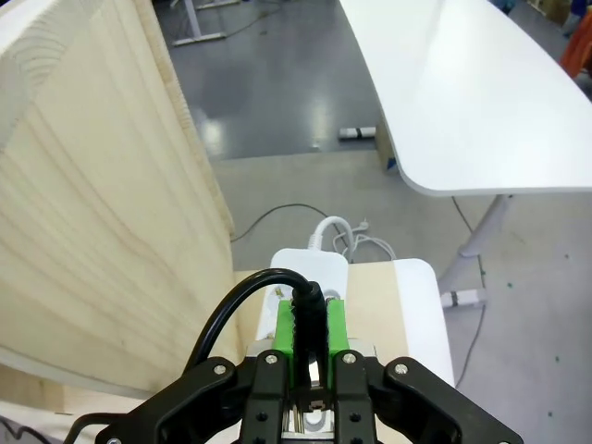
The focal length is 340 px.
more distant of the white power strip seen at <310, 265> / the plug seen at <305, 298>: white power strip
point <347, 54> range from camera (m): 2.272
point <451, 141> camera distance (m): 0.493
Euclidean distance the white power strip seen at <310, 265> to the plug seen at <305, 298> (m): 0.154
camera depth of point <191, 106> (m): 2.039
